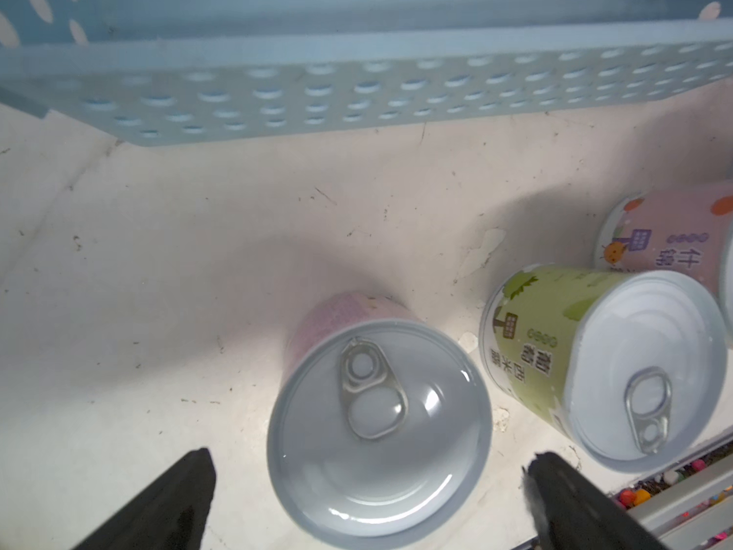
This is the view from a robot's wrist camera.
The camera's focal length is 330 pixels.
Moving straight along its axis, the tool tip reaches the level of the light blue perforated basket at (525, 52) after 35 mm.
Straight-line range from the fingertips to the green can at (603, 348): 93 mm.
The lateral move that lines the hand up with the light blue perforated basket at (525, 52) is 37 mm to the right.
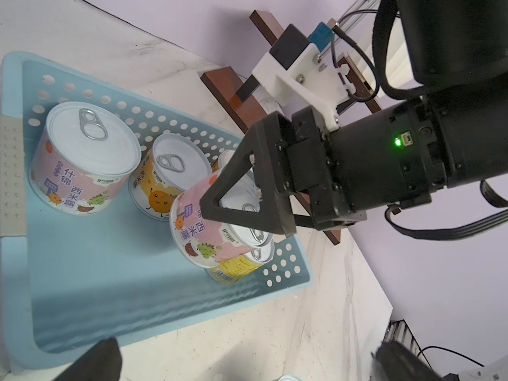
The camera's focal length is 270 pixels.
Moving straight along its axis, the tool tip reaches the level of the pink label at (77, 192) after 143 mm.
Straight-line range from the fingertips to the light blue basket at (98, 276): 198 mm.
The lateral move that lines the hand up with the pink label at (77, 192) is 146 mm to the left.
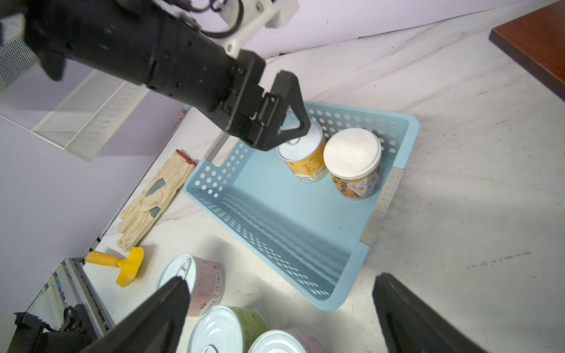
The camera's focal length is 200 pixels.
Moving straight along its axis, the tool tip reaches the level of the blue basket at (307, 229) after 166 mm.
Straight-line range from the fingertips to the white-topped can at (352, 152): 182 mm.
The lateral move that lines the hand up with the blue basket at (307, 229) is 40 mm to the right.
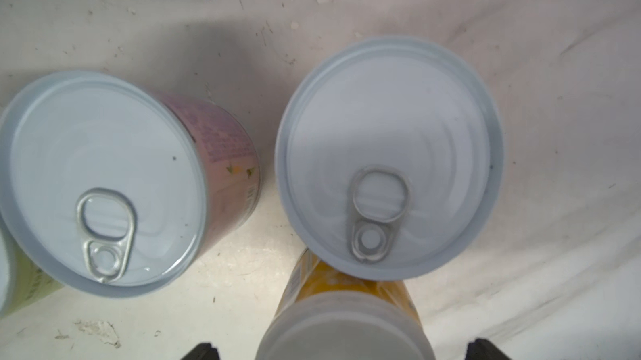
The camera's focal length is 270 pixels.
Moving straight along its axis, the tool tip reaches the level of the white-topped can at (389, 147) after 27 mm.
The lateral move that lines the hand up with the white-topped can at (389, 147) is 16 mm to the right.
